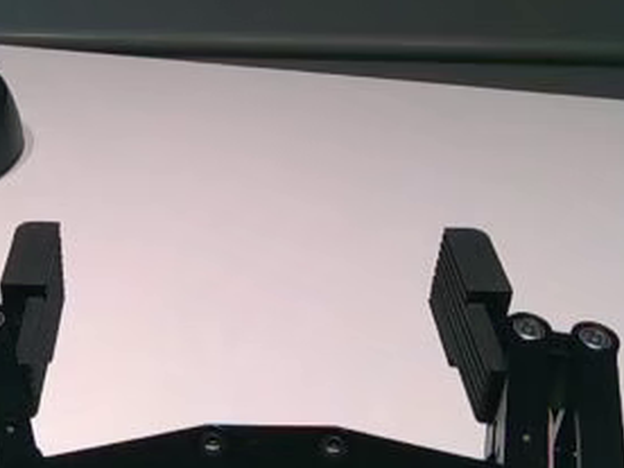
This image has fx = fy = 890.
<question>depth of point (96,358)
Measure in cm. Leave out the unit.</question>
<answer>30.2</answer>
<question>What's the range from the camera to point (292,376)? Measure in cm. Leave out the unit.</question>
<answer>30.4</answer>
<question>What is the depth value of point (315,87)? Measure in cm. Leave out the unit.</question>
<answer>47.3</answer>
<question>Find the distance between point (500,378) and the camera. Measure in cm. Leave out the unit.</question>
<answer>15.0</answer>
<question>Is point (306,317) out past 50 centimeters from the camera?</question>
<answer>no</answer>
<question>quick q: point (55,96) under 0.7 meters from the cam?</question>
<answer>yes</answer>
